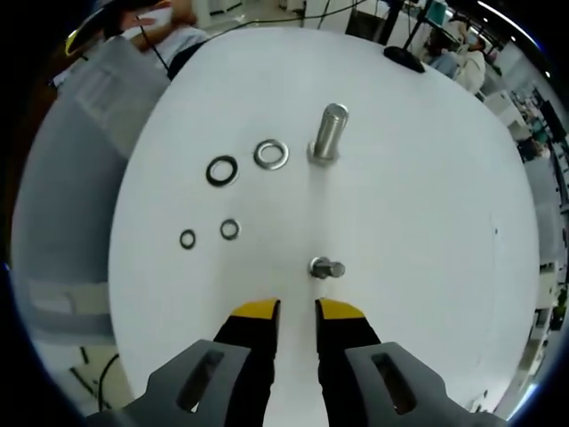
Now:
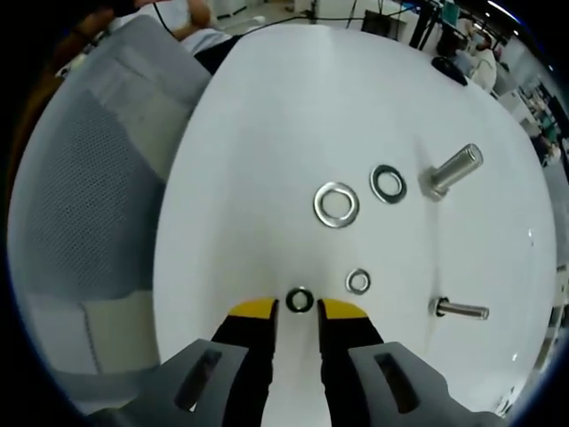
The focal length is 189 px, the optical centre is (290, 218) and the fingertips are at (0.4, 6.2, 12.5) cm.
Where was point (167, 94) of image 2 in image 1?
[139, 97]
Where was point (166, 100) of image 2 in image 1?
[136, 102]
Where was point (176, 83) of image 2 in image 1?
[145, 88]
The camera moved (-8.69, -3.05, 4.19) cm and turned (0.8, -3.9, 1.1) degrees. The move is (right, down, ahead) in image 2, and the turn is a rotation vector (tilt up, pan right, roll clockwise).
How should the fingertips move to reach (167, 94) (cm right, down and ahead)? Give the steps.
Same point in image 1: (139, 97)
Lens distortion: too large to triangulate
Depth by eye ~ 15.0 cm
Right of the camera ~ -14.3 cm
Down from the camera ~ -14.4 cm
From the fingertips = (right, down, depth) - fingertips = (-14.3, -14.4, 15.0) - (0.4, 6.2, 12.5) = (-14.7, -20.6, 2.5) cm
Between the fingers? no
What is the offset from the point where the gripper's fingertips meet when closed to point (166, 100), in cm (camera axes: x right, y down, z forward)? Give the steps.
Same point in image 1: (136, 102)
Lens distortion: too large to triangulate
Depth by eye ~ 15.2 cm
Right of the camera ~ -14.3 cm
Down from the camera ~ -13.7 cm
From the fingertips = (right, down, depth) - fingertips = (-14.3, -13.7, 15.2) - (0.4, 6.2, 12.5) = (-14.7, -19.9, 2.7) cm
Between the fingers? no
